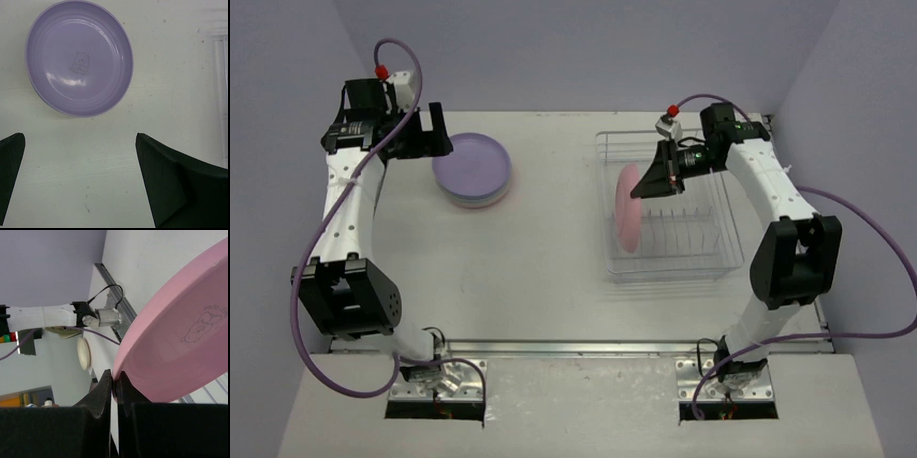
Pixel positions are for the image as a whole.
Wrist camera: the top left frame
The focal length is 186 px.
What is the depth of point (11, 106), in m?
0.37
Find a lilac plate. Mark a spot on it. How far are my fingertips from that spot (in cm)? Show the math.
Where the fingertips would meet: pixel (79, 136), depth: about 14.9 cm
Lilac plate: pixel (80, 57), depth: about 33.7 cm
Ahead = object depth - fingertip depth = 33.7 - 14.9 = 18.8 cm
Right of the fingertips: about -0.6 cm
Down from the fingertips: about -12.3 cm
Total distance = sqrt(ahead^2 + right^2 + down^2) = sqrt(18.8^2 + (-0.6)^2 + (-12.3)^2) = 22.5 cm
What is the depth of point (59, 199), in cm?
39.9
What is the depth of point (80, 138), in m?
0.40
